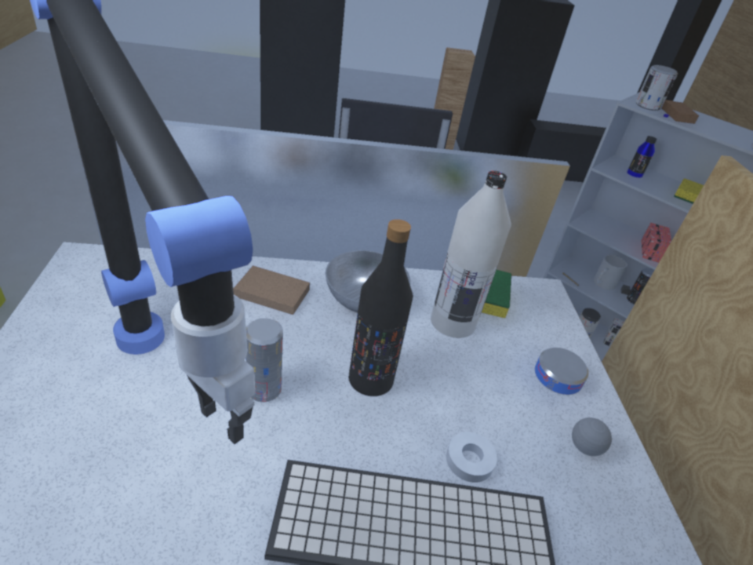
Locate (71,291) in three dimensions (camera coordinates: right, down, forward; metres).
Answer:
(-0.541, 0.016, 0.940)

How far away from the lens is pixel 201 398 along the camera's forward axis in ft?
1.745

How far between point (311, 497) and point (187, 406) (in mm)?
242

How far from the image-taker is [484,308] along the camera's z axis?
1.030m

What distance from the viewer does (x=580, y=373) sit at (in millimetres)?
897

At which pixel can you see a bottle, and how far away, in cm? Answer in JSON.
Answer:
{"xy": [382, 317], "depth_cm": 73.7}

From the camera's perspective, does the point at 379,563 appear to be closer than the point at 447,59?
Yes

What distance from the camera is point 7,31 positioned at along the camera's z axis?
421.2cm

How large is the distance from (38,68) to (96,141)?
4206mm

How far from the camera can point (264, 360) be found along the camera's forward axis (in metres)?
0.746

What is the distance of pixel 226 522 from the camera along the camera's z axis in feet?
2.173

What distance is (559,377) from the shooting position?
2.894 feet

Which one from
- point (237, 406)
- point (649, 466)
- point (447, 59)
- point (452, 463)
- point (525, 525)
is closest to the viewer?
point (237, 406)

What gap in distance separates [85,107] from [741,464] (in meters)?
1.132

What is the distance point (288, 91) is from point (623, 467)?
2.703m

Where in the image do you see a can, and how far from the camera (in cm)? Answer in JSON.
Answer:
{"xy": [561, 370], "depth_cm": 89.5}

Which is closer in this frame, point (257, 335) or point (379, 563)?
point (379, 563)

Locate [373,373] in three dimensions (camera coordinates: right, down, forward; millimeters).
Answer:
(-4, 139, 810)

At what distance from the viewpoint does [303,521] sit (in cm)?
66.1
